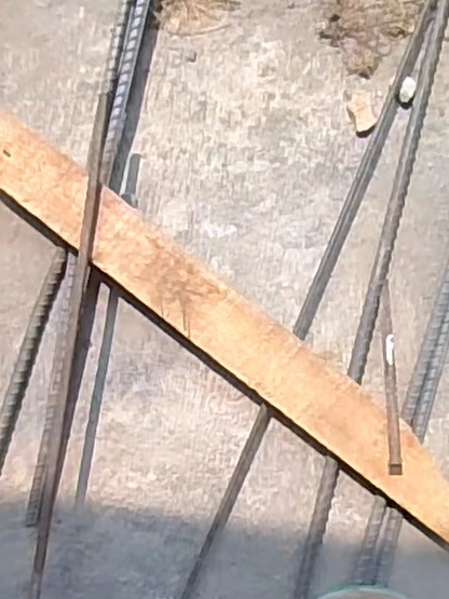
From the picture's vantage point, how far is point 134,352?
1.903 feet

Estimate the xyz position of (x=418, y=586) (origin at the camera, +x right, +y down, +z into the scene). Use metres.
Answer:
(0.165, 0.244, 0.555)

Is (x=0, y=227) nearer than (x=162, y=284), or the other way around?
(x=162, y=284)

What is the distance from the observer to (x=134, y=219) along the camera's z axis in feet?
1.75

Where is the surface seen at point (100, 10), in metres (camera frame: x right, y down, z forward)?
(-0.112, -0.263, 0.610)

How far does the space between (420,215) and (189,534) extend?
0.34 m

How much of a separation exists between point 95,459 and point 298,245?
0.26 meters

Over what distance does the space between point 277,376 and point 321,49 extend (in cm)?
29.7

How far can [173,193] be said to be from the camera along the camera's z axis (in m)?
0.59

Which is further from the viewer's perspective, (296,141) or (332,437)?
(296,141)

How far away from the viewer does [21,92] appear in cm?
60.5

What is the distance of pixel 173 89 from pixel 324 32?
0.14 metres

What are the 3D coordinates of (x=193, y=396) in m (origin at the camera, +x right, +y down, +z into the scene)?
(-0.027, 0.085, 0.574)

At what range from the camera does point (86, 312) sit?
58.4 centimetres

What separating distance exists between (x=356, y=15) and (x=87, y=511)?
0.49 m

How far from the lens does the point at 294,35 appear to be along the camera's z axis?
59.7 centimetres

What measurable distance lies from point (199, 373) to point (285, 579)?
18.8 cm

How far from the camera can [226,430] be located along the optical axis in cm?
57.1

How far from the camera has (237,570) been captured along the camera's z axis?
558 mm

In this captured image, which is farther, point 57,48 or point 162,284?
point 57,48

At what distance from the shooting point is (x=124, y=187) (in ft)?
1.94
